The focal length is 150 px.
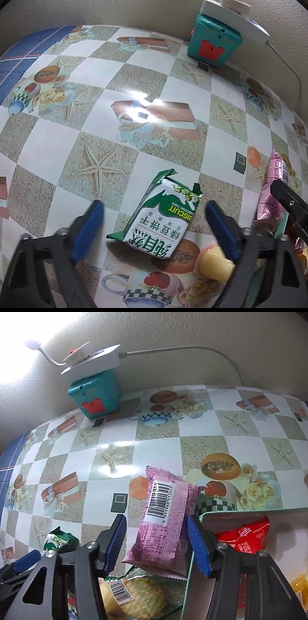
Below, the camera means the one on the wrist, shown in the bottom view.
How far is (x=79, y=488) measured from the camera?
0.637ft

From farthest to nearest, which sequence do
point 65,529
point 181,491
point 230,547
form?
point 65,529
point 181,491
point 230,547

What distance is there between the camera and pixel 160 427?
8.70 inches

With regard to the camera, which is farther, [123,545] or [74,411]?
[74,411]

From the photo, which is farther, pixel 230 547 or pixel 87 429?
pixel 87 429

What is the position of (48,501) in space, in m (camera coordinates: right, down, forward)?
(-0.178, 0.055, 0.195)

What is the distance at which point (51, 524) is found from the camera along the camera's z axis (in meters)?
0.172

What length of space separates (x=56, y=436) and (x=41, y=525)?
0.201m

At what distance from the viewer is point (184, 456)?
0.187 metres

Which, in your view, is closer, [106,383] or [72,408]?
[106,383]

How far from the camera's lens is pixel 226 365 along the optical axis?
0.728 feet

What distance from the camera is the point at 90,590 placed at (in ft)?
0.132

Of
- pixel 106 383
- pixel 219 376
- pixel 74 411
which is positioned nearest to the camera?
pixel 106 383

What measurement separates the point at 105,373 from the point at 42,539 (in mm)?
295

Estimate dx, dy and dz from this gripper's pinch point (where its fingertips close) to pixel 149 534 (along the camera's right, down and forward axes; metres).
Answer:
(-0.006, 0.008, -0.015)

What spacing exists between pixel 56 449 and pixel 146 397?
0.710ft

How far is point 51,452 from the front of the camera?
0.840ft

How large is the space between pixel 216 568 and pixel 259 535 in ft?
0.254

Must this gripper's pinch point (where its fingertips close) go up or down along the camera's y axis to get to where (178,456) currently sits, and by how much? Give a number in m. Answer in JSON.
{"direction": "up", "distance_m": 0.061}

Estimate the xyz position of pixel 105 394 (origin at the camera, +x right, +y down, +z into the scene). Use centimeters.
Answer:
(-8.6, -12.9, 22.8)

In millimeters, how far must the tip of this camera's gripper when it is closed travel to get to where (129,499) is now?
57

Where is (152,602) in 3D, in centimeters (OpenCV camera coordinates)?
(-0.2, 12.2, 8.8)

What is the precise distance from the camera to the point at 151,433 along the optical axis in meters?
0.218

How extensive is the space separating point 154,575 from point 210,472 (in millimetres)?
131

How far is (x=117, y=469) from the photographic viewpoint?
197 millimetres

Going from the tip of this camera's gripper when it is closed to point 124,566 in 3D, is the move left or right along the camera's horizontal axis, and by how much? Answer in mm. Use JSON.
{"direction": "left", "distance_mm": 36}

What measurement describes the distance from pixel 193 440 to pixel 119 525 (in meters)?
0.150
